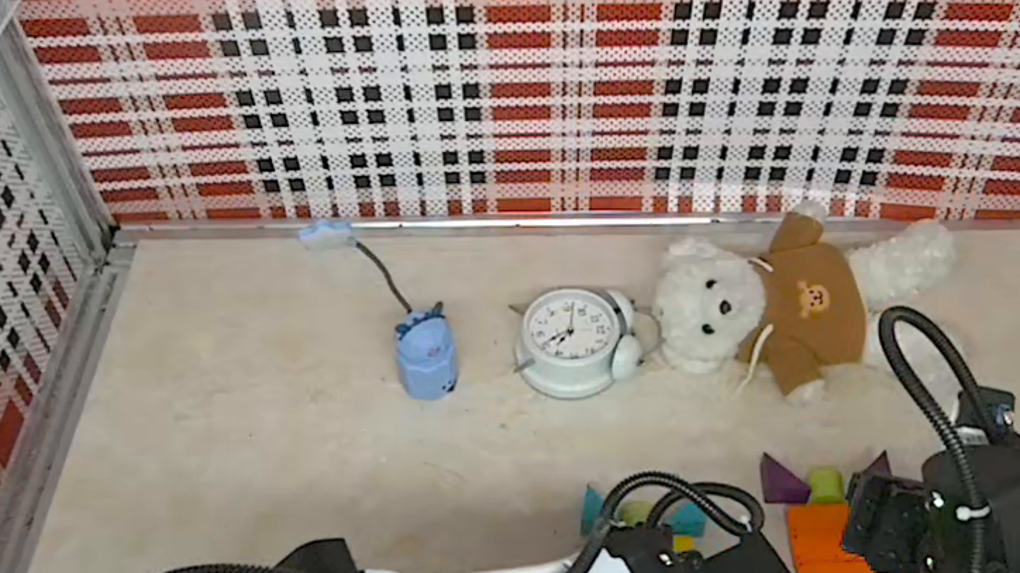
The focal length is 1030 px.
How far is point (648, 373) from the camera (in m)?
1.090
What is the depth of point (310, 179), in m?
1.245
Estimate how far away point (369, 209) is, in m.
1.284
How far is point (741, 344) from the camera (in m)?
1.070
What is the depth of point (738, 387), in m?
1.076
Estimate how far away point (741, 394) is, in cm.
107.9
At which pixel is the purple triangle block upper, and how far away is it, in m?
(778, 487), 0.987 m
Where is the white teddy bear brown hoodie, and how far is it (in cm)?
(802, 310), 105.5 cm
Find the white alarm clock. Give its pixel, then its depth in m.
(575, 342), 1.070 m
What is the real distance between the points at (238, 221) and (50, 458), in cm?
37.0
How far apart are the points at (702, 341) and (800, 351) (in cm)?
10.1
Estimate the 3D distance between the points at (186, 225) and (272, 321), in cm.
21.4
